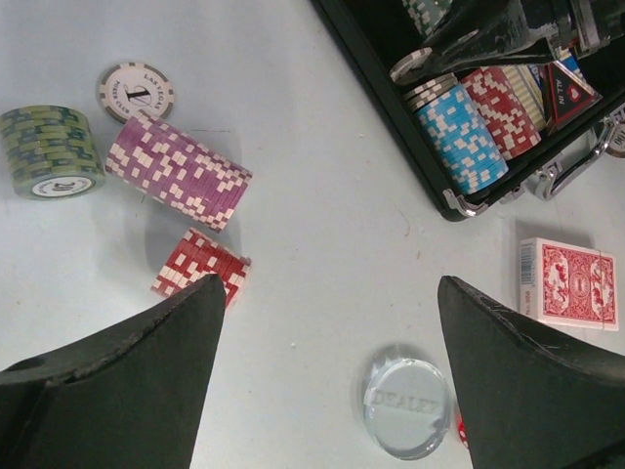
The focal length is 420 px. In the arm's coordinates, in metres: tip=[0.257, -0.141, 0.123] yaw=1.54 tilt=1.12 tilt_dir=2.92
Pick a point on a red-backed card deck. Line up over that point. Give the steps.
Red-backed card deck: at (568, 283)
Going straight down, the gripper lands at: (258, 301)
Offset right in the picture ≈ 0.243 m
Offset up in the picture ≈ 0.015 m
Picture right, in the arm's axes = (cos(yaw), sin(yaw)) = (cos(1.54), sin(1.54)) = (0.031, 1.000)
Picture up, in the arm's axes = (-sin(yaw), cos(yaw)) = (-1.000, 0.031)
Move = offset right * picture right + offset up * picture up = 0.243 * (0.031, 1.000) + 0.015 * (-1.000, 0.031) = (-0.007, 0.243) m
Goal = tip + move = (0.257, -0.141) + (-0.007, 0.243) = (0.250, 0.102) m
Length of the move = sqrt((-0.007)^2 + 0.243^2) = 0.243 m
Lined up before the move (within 0.02 m)? 0.243 >= 0.02, so no
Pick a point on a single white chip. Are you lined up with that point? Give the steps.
Single white chip: at (135, 91)
Going straight down, the gripper lands at: (258, 301)
Offset right in the picture ≈ -0.079 m
Offset up in the picture ≈ 0.121 m
Picture right, in the arm's axes = (cos(yaw), sin(yaw)) = (cos(1.54), sin(1.54)) = (0.031, 1.000)
Picture up, in the arm's axes = (-sin(yaw), cos(yaw)) = (-1.000, 0.031)
Move = offset right * picture right + offset up * picture up = -0.079 * (0.031, 1.000) + 0.121 * (-1.000, 0.031) = (-0.123, -0.075) m
Goal = tip + move = (0.257, -0.141) + (-0.123, -0.075) = (0.134, -0.216) m
Length of the move = sqrt((-0.123)^2 + (-0.075)^2) = 0.144 m
Lined up (within 0.02 m)? 0.144 >= 0.02, so no
